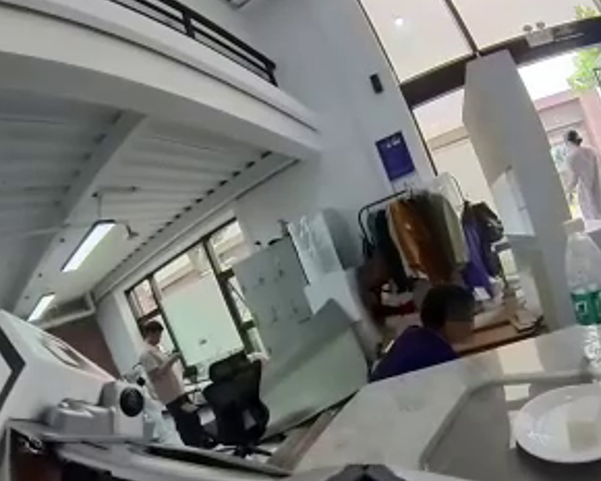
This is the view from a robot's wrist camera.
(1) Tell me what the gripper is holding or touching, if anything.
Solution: Nothing that can be seen.
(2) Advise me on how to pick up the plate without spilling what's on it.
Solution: Grip the rim and keep it level.
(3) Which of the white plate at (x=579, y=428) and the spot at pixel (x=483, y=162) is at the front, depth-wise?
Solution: the white plate at (x=579, y=428)
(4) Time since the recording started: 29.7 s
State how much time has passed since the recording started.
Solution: 29.7 s have passed since the recording started.
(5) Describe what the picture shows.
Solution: A tilted view of a bright, high-ceilinged room shows a pale table with a plate and a plastic bottle, a rack of clothes, a person seated nearby, another standing by the windows, and someone outside.
